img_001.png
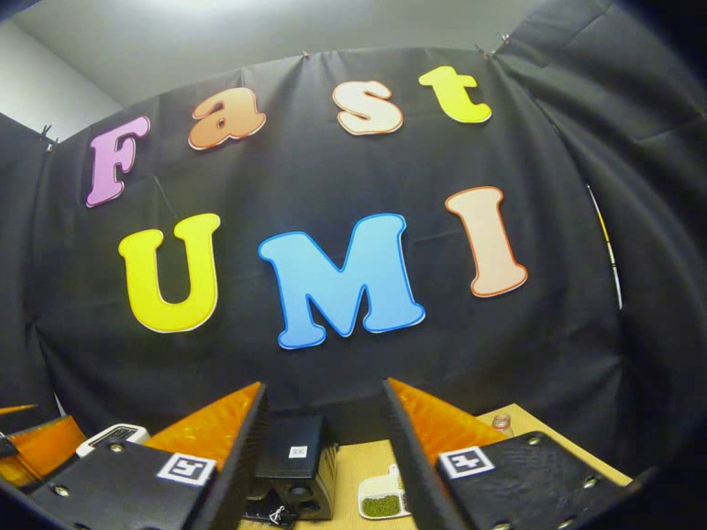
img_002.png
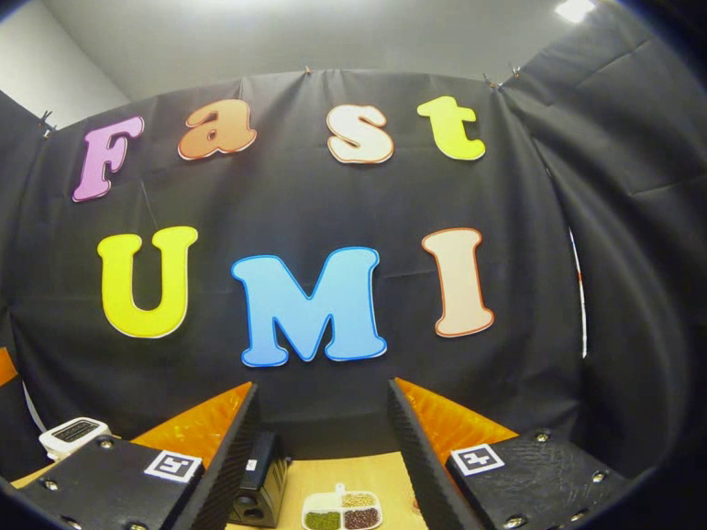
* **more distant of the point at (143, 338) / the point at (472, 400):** The point at (472, 400)
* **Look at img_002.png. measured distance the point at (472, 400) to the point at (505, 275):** 39.2 centimetres
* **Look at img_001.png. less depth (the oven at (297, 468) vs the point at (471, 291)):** The oven at (297, 468)
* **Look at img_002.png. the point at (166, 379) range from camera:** 57.9 centimetres
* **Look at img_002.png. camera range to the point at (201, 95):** 72.9 centimetres
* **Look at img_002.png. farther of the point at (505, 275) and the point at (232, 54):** The point at (232, 54)
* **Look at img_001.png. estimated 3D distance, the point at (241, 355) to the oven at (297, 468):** 35.9 centimetres
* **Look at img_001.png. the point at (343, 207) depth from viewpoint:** 68.2 centimetres
